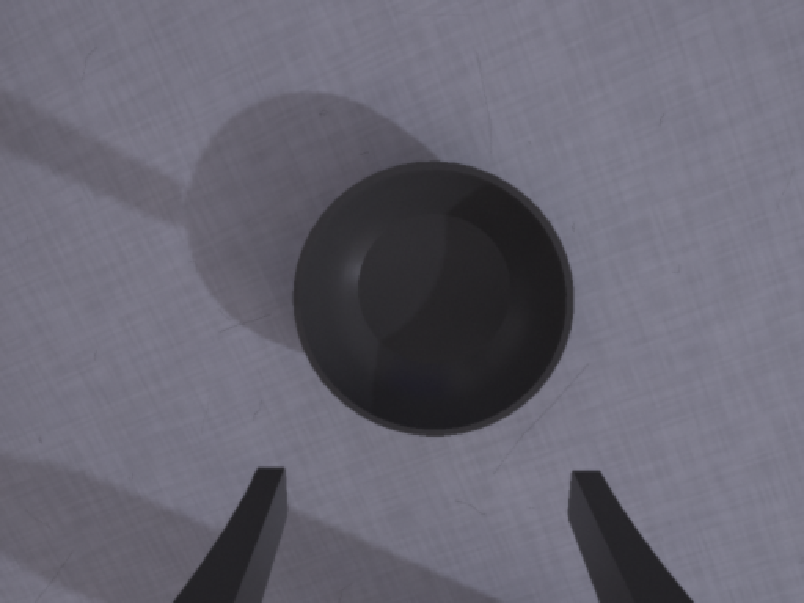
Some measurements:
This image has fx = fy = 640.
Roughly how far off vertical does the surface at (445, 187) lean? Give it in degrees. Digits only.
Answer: 38
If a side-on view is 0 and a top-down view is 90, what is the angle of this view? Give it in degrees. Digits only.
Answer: 77
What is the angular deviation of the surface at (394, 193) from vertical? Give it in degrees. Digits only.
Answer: 38
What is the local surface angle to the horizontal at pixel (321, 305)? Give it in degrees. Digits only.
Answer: 57
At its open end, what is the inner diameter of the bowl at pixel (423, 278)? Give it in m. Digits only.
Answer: 0.09
